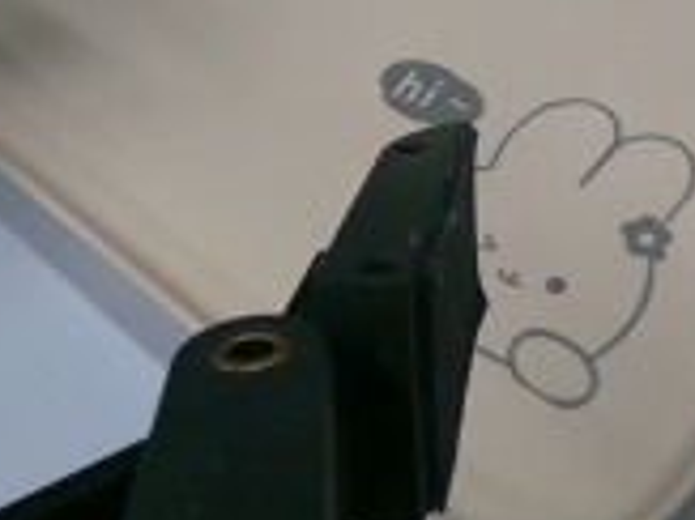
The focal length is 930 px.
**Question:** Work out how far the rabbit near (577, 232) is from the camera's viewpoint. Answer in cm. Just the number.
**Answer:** 20.8

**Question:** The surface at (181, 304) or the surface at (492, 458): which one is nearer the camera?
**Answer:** surface at (492, 458)

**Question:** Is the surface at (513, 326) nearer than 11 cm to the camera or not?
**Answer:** No.

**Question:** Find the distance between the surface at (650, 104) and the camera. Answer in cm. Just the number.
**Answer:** 22.2

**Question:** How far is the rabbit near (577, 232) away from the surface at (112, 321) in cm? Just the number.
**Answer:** 11.0

